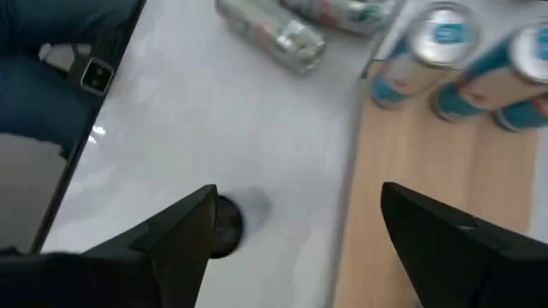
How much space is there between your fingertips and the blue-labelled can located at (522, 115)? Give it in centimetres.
~29.6 cm
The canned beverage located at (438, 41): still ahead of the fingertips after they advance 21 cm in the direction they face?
No
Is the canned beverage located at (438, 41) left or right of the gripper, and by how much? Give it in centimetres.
11.6 cm to the right
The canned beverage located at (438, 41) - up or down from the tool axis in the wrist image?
Up
